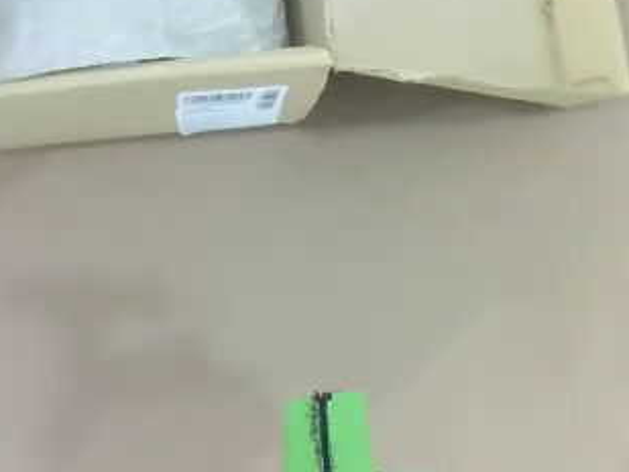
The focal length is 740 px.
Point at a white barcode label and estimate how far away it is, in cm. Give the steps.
Position in the image: (212, 110)
Opposite edges: (176, 114), (281, 105)
Apparent size = √((281 − 176)² + (114 − 105)²) = 105 px
True size ≈ 5.1 cm
Distance from the camera = focal length × true size / apparent size = 740 × 5.1 / 105 = 35.9 cm
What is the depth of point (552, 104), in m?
0.432
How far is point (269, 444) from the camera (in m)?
0.403
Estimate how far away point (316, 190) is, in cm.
42.1
